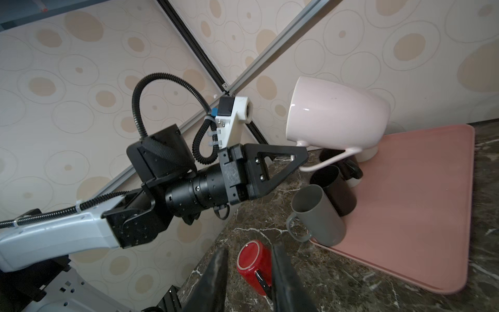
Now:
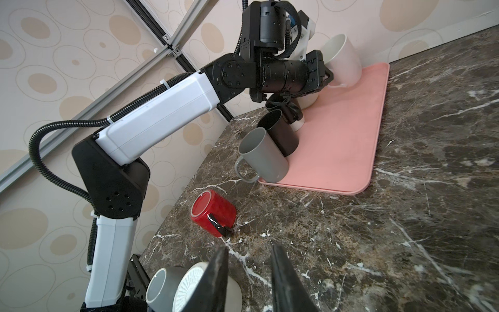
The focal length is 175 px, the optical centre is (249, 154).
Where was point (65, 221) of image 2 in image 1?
hidden
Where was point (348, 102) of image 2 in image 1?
[419, 165]
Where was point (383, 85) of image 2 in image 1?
[468, 152]
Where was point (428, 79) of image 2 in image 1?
out of view
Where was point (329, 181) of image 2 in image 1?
[402, 264]
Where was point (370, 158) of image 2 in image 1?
[463, 249]
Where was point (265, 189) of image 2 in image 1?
[317, 251]
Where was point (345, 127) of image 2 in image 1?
[418, 196]
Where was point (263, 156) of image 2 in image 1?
[319, 217]
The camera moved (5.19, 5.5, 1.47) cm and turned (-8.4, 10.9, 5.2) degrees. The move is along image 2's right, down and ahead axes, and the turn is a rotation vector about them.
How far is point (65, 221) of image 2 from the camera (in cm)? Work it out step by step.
Same point in image 1: hidden, so can't triangulate
Estimated depth ≈ 55.5 cm
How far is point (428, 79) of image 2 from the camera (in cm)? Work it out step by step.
Same point in image 1: out of view, so can't triangulate
Estimated depth ≈ 35.6 cm
